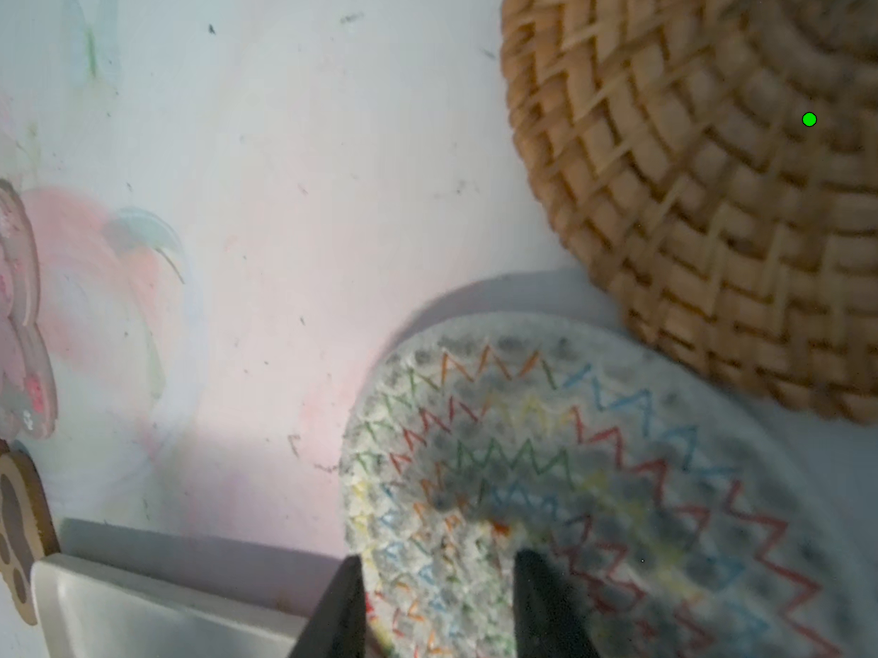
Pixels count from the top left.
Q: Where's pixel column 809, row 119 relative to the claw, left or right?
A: right
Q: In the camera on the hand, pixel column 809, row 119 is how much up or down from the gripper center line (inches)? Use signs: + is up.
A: 3.1
